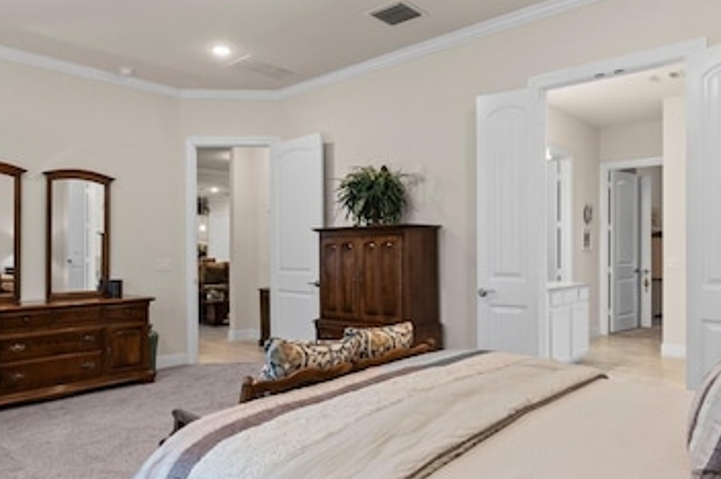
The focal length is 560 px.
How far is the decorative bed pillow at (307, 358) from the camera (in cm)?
207.1
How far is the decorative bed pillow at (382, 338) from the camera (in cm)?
242.4
